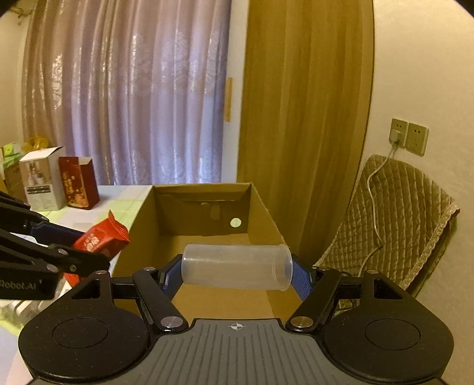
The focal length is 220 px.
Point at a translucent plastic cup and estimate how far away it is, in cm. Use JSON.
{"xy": [237, 269], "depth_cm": 12.4}
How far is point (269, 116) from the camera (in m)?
0.69
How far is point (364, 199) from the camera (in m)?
0.69
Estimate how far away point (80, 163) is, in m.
0.50
